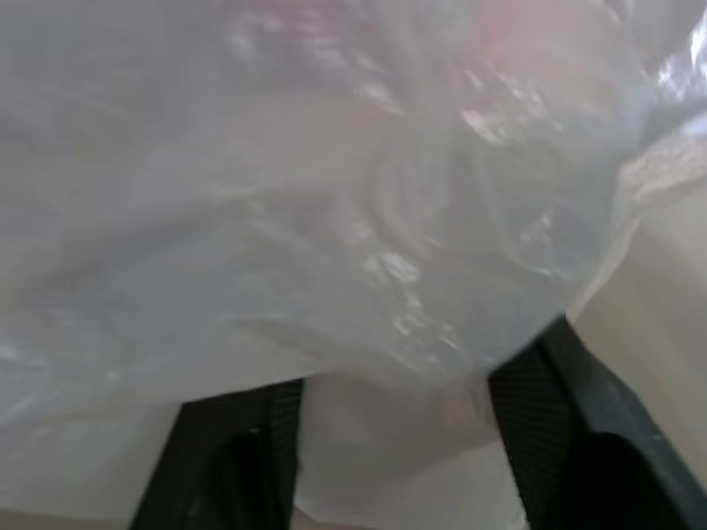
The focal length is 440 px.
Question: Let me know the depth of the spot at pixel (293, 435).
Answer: Roughly 2.6in from the viewpoint.

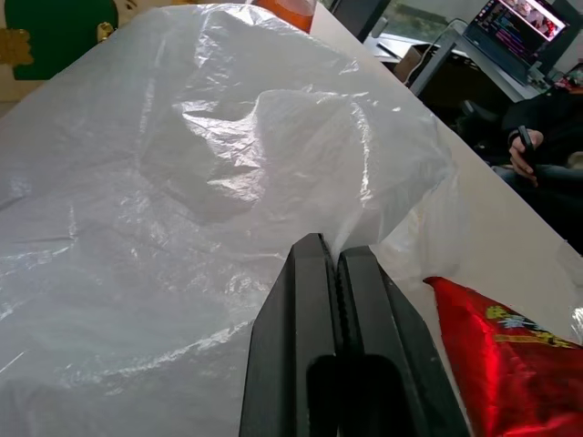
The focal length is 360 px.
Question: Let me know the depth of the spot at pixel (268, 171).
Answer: Roughly 5.2in from the viewpoint.

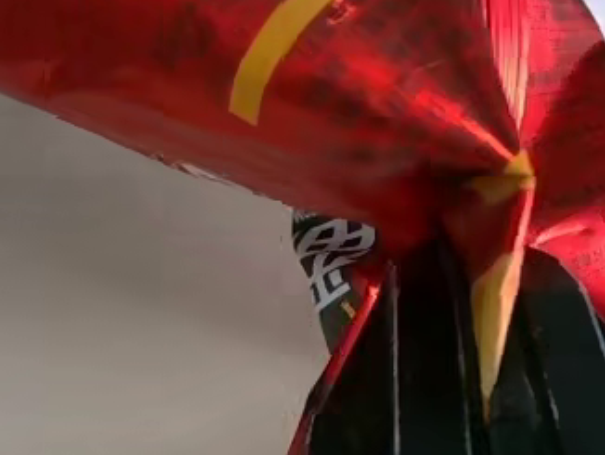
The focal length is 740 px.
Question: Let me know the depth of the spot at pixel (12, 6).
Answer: Roughly 3.3in from the viewpoint.

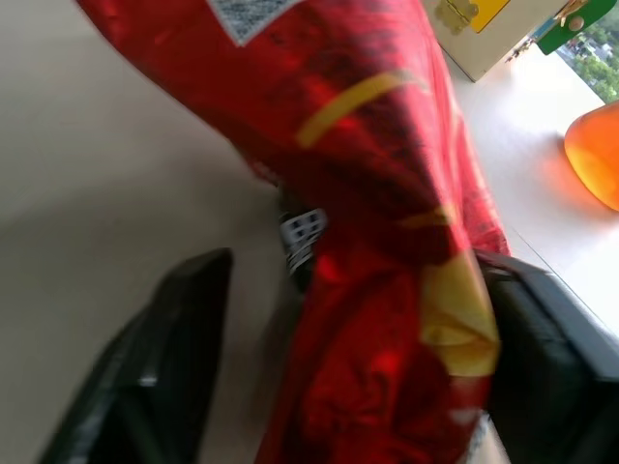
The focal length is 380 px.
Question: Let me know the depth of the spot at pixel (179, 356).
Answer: Roughly 2.6in from the viewpoint.

